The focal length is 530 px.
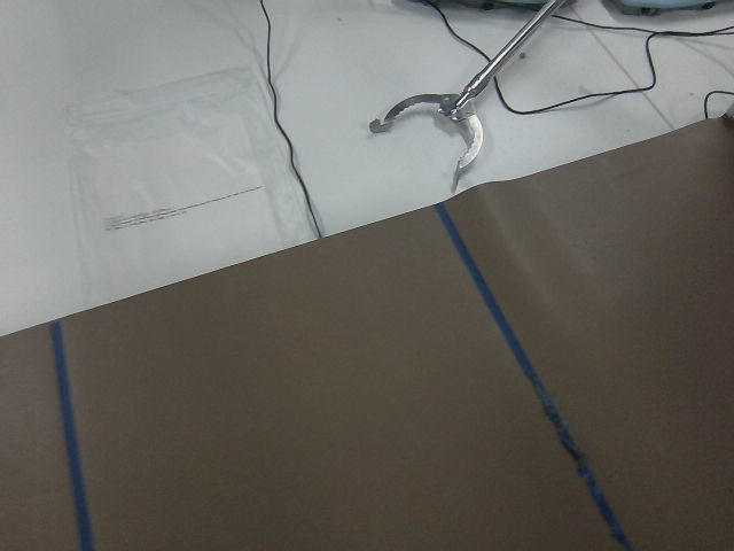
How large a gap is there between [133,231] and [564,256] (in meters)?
0.45

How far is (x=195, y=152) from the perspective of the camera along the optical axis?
0.63 metres

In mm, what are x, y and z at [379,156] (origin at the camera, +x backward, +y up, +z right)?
(-619, 141, 13)

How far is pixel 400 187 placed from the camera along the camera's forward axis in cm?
59.7

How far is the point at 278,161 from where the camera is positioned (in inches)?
24.47

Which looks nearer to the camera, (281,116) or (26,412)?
(26,412)

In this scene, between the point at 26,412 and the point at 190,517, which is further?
the point at 26,412

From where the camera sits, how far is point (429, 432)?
1.342 feet

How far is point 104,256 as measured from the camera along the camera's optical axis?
567mm

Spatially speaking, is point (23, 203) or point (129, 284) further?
point (23, 203)

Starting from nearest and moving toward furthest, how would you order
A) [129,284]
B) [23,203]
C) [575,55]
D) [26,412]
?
[26,412]
[129,284]
[23,203]
[575,55]

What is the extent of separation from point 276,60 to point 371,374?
461mm

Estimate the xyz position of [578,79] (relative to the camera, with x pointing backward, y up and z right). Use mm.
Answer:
(-672, 251, 266)

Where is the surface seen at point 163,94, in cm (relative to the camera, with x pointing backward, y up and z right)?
(-67.1, 23.1, -25.7)

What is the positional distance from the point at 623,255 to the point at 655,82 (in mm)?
324

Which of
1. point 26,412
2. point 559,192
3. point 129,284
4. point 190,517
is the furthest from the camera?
point 129,284

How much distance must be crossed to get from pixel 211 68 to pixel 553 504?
62.8 cm

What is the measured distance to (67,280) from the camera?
55.3 cm

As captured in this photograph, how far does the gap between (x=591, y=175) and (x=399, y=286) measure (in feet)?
0.75

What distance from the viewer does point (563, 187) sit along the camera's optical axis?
0.52 meters

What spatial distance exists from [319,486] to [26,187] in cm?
48.9

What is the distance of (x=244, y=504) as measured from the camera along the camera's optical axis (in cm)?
38.9

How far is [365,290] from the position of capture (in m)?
0.46
